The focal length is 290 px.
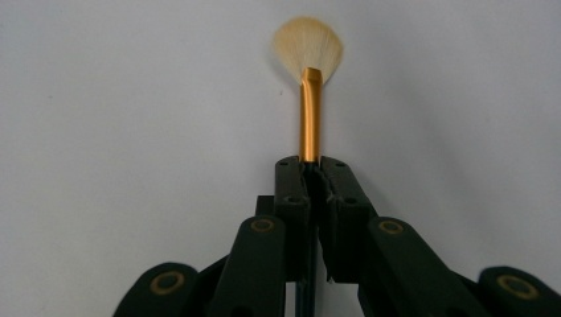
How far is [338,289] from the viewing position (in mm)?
88

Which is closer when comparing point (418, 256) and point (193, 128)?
point (418, 256)

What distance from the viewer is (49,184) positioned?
11.0 cm

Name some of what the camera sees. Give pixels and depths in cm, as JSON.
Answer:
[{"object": "fan brush", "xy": [308, 99], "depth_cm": 10.8}]

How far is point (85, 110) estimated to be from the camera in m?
0.112

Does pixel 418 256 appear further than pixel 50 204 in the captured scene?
No

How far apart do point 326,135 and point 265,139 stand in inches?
0.90

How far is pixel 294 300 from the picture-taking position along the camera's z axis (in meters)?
0.087

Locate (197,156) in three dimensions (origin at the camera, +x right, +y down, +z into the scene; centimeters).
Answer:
(-3.1, -0.1, 10.9)

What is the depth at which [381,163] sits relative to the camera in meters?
0.108

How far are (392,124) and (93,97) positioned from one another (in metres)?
0.117

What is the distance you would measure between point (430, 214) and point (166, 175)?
0.328 feet

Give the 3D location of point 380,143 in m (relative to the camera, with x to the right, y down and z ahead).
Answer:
(0.038, -0.006, 0.108)

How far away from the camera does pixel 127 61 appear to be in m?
0.113

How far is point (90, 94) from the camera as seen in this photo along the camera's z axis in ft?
0.369

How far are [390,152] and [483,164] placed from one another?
0.114 ft

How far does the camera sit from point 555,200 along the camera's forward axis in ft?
0.346
